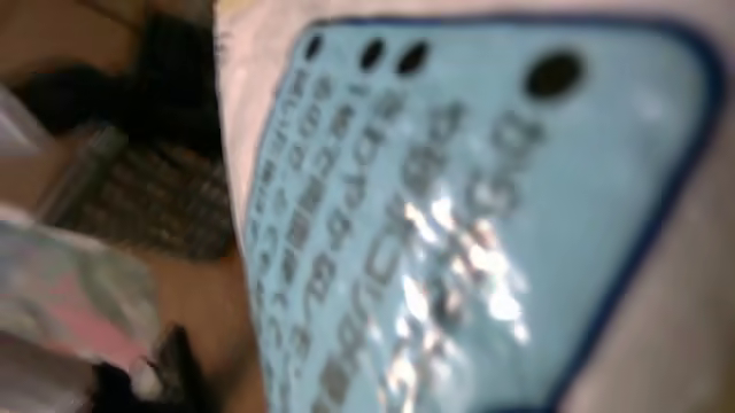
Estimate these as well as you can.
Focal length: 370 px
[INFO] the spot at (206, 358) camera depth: 23.5 in.
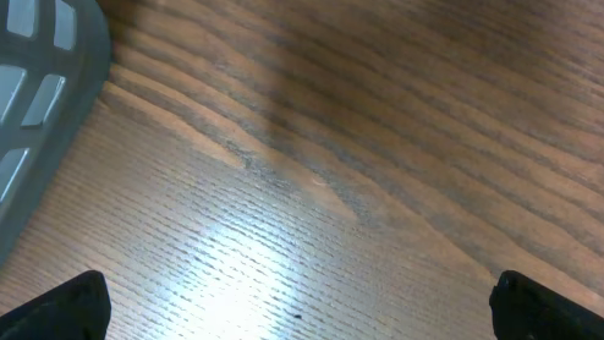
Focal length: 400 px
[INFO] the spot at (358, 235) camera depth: 7.7 in.
